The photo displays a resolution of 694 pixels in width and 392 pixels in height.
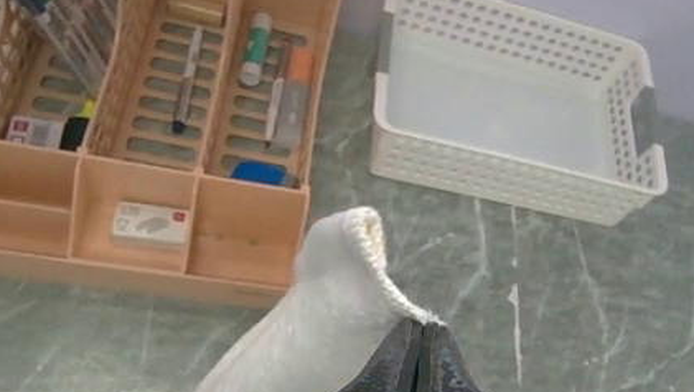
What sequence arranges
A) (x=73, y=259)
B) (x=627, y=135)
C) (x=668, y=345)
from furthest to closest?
(x=627, y=135) → (x=668, y=345) → (x=73, y=259)

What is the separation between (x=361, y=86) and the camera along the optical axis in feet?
2.476

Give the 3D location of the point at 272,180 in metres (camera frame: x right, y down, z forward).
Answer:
(-0.062, -0.013, 0.645)

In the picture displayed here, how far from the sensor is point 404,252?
657 millimetres

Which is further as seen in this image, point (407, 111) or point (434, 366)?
point (407, 111)

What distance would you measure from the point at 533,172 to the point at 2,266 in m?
0.440

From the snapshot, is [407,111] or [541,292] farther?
[407,111]

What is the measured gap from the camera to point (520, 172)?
0.653 metres

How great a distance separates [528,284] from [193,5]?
0.426 meters

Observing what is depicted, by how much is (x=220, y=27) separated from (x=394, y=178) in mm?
233

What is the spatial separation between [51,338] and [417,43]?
0.462 meters

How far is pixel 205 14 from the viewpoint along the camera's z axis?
2.431 ft

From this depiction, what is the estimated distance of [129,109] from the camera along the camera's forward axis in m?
0.672

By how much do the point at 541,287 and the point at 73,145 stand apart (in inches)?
16.92

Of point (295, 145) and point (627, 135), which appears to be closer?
point (295, 145)

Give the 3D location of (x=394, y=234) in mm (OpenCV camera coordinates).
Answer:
(46, 36, 665)

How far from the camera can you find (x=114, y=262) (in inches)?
22.42

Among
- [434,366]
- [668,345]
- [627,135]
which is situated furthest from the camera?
[627,135]

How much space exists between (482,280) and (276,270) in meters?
0.191

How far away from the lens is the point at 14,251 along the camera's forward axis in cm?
54.6

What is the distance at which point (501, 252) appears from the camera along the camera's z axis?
2.227 ft

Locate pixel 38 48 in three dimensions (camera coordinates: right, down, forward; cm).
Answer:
(-26.6, -12.8, 68.1)

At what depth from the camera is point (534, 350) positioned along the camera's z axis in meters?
0.628
